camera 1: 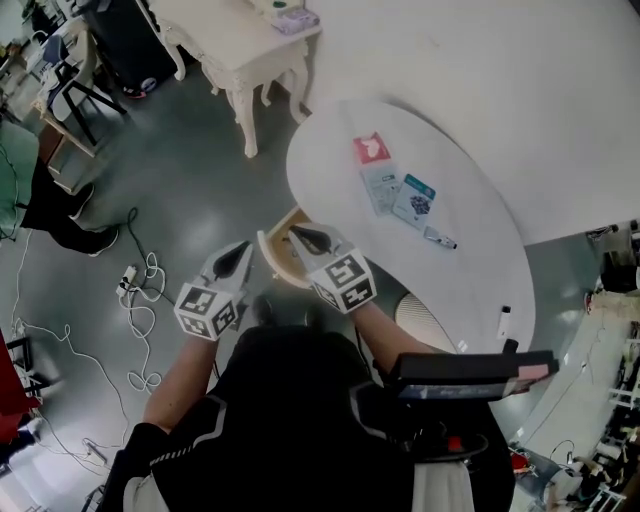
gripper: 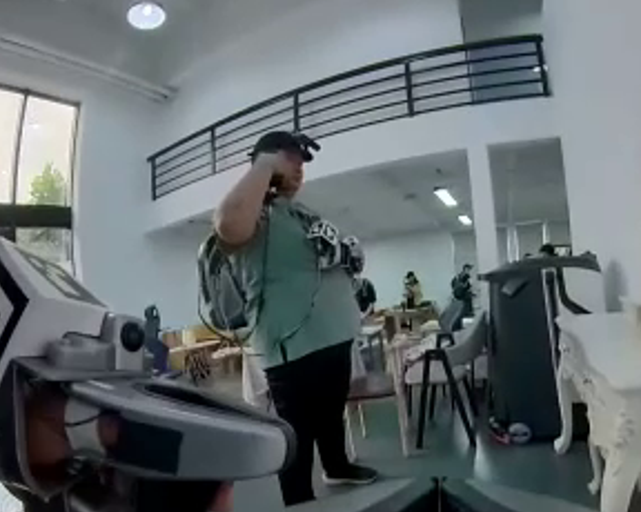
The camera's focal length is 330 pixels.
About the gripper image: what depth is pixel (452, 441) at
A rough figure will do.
6 feet

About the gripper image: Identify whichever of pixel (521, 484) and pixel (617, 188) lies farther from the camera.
pixel (617, 188)

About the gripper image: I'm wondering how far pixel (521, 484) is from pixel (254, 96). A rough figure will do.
18 feet

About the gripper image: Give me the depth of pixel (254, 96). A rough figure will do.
16 feet

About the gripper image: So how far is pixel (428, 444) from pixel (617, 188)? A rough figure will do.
6 feet

